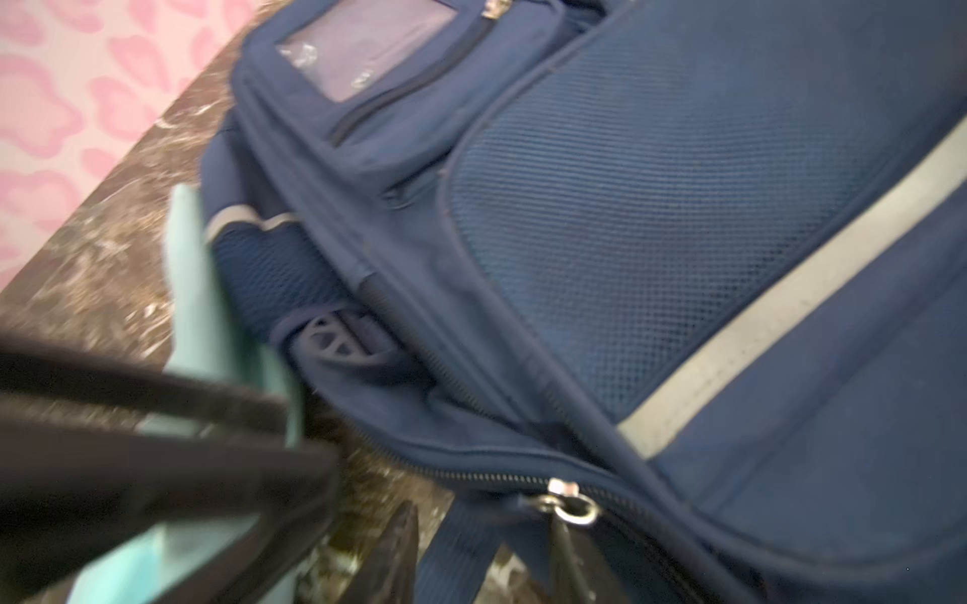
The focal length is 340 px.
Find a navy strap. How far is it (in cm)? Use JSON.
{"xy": [461, 550], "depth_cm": 13.5}
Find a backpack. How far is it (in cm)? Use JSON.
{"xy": [589, 237], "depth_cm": 10.0}
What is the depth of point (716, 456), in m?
0.078
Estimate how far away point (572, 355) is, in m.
0.090
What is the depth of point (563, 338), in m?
0.092
